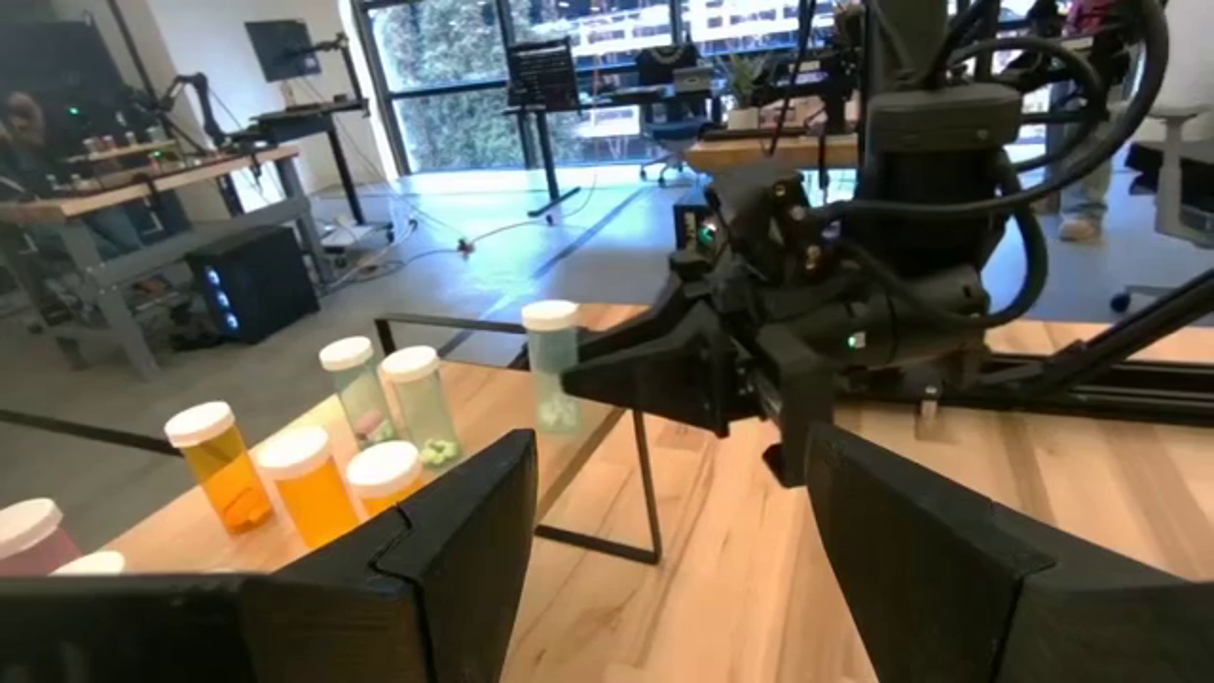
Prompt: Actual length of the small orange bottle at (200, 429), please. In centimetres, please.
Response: 6.5 cm

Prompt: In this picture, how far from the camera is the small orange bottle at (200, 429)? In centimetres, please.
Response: 27.6 cm

